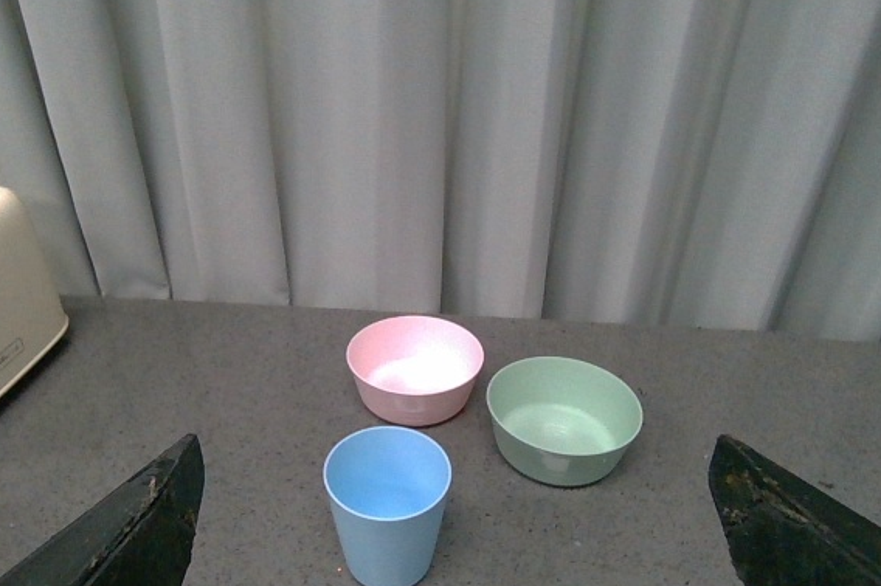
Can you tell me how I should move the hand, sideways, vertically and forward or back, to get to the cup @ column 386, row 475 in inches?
0.5 inches left, 9.1 inches down, 9.0 inches forward

